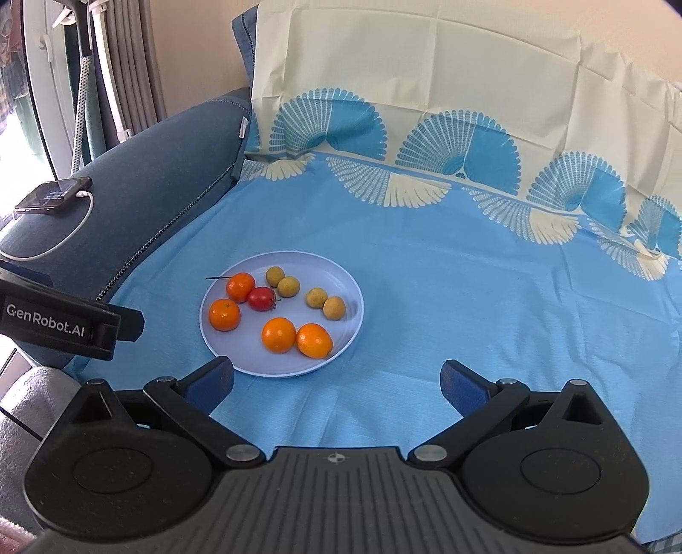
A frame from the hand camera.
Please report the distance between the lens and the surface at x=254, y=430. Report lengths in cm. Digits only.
27.9
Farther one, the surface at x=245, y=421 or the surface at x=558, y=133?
surface at x=558, y=133
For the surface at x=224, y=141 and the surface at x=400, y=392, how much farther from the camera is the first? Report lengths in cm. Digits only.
26.8
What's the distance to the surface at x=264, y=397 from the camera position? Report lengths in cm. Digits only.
30.6
